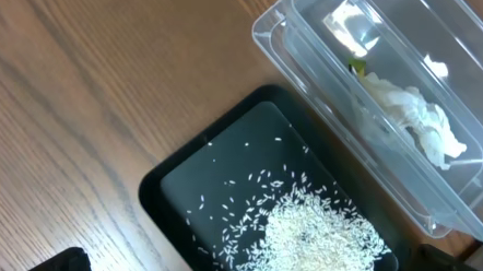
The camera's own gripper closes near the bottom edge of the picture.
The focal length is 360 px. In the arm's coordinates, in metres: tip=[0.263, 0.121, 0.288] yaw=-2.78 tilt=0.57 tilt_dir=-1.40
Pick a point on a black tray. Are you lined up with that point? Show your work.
Black tray: at (263, 137)
Going straight down, the gripper lands at: (212, 199)
Error right in the image ≈ 0.056 m
Error up in the image ≈ 0.069 m
Image right, in the arm's axes = (cos(yaw), sin(yaw)) = (cos(-2.78), sin(-2.78)) = (-0.935, -0.354)
Image up, in the arm's axes = (-sin(yaw), cos(yaw)) = (0.354, -0.935)
Move = error right × image right + error up × image up = 0.056 × (-0.935, -0.354) + 0.069 × (0.354, -0.935) = (-0.028, -0.084) m
Goal = tip + move = (0.263, 0.121) + (-0.028, -0.084) = (0.235, 0.037) m
Length of the move = √((-0.028)² + (-0.084)²) = 0.089 m
Lined up (within 0.02 m)? 0.089 ≥ 0.02, so no
